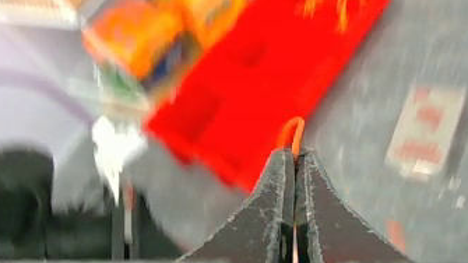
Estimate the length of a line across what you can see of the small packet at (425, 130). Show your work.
True size ≈ 6.7 cm
Endpoints: (398, 121), (453, 139)
Size in pixels = sqrt((453 - 398)^2 + (139 - 121)^2) = 58 px
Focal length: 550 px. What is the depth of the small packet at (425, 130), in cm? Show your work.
Depth = focal length * true size / size in pixels = 550 * 6.7 / 58 = 63.5 cm
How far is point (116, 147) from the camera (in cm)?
52.6
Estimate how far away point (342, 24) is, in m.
0.828
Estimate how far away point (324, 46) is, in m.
0.803
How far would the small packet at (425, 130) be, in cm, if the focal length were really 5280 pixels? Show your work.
Depth = focal length * true size / size in pixels = 5280 * 6.7 / 58 = 609.9 cm
